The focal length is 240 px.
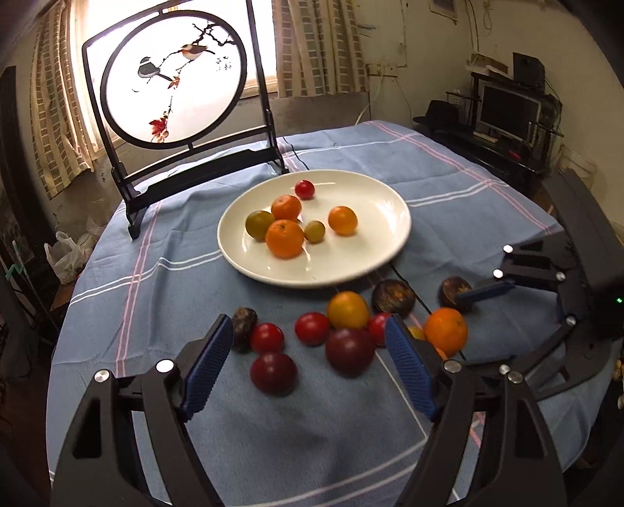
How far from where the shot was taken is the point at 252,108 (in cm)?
96.0

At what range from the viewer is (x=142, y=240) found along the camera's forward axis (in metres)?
0.368

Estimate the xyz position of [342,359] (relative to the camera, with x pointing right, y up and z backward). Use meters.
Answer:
(0.026, -0.077, -0.168)

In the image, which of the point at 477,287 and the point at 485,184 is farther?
the point at 485,184

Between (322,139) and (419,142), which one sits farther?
(322,139)

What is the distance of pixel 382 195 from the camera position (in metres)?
0.342

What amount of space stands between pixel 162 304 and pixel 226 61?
44.3 centimetres

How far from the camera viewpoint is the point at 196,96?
0.347 meters

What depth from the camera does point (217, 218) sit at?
1.283 ft

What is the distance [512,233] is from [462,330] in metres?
0.240

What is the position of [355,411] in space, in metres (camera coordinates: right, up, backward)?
(0.037, -0.121, -0.158)

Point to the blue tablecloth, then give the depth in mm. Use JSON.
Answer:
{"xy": [156, 280], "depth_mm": 270}

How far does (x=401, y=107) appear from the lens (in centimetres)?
111.4

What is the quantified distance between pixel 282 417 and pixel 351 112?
4.288 ft

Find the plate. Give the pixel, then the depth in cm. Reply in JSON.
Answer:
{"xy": [389, 249], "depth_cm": 25.3}

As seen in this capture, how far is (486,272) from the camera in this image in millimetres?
225

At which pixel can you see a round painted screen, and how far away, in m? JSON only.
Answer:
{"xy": [173, 84], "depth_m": 0.309}

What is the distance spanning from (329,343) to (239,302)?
12.0 cm

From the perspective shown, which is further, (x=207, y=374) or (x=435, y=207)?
(x=435, y=207)

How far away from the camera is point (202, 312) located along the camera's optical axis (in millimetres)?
245
